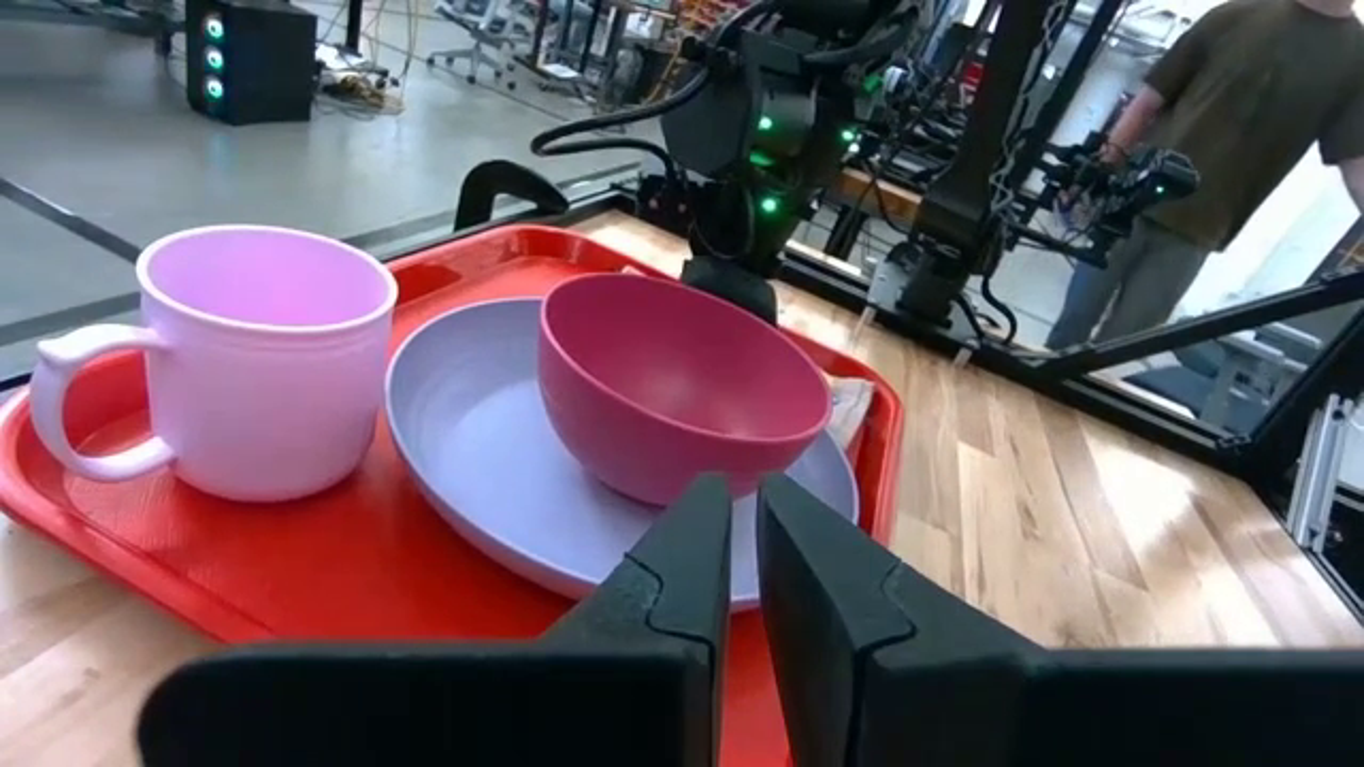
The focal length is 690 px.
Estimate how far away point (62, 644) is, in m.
0.220
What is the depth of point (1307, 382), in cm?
63.8
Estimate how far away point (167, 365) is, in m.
0.240
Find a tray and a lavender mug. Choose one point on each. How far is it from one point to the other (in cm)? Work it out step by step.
Tray: pixel (344, 565), depth ≈ 27.7 cm
Lavender mug: pixel (267, 299), depth ≈ 30.2 cm
Offset across the image ≈ 12.0 cm
Depth offset = 30.2 - 27.7 = 2.5 cm
Straight-line distance = √(offset across the image² + depth offset²) = √(12.0² + 2.5²) = 12.3 cm
